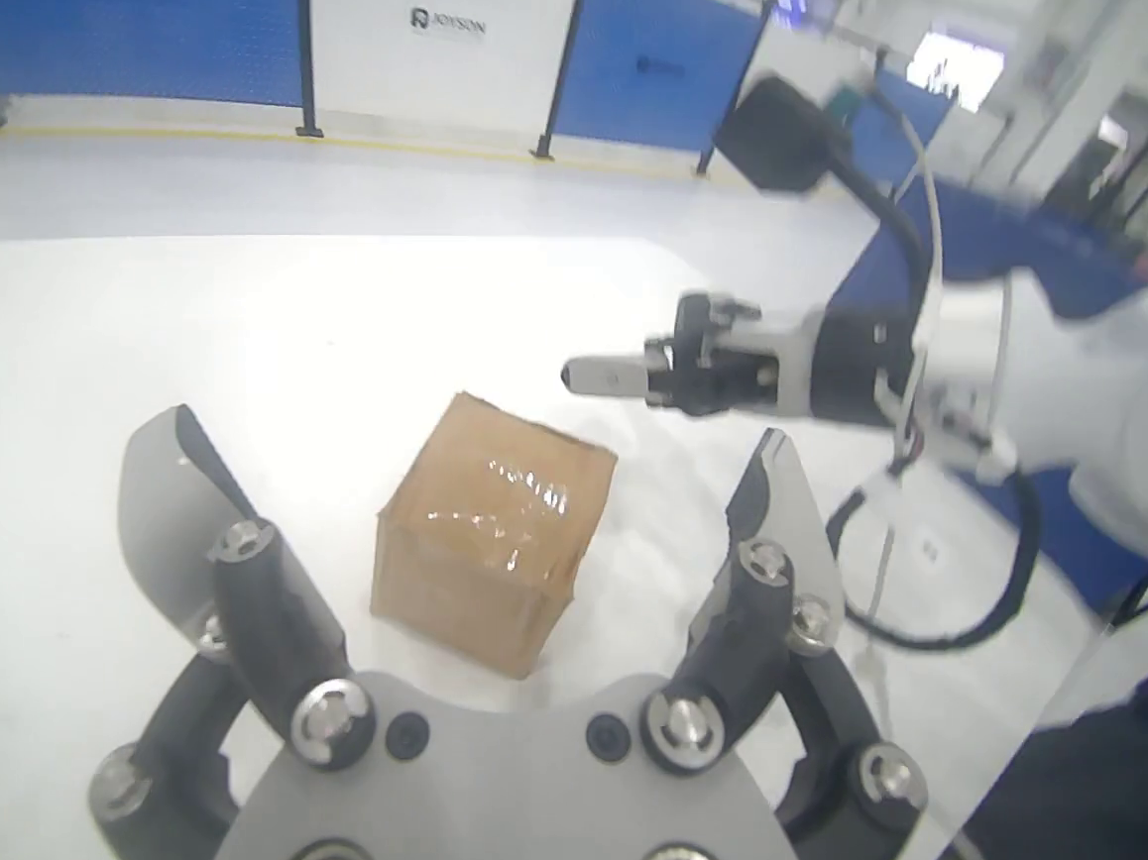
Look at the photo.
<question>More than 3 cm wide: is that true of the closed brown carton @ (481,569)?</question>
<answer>Yes.</answer>
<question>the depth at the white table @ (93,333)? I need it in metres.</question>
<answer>About 0.320 m.</answer>
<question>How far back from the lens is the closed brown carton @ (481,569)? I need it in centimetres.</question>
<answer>About 16.6 cm.</answer>
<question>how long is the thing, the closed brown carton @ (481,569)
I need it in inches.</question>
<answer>About 4.2 in.</answer>
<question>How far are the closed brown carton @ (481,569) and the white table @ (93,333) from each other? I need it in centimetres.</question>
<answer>About 34.0 cm.</answer>
